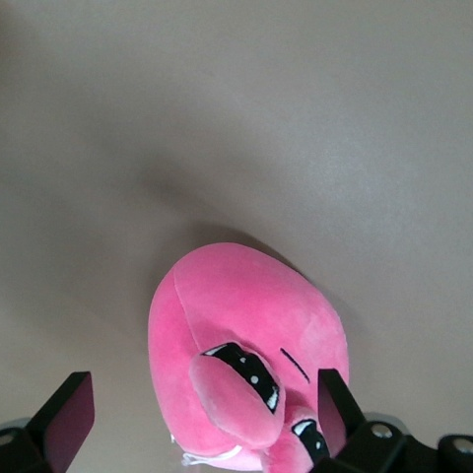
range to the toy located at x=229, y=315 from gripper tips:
9 centimetres
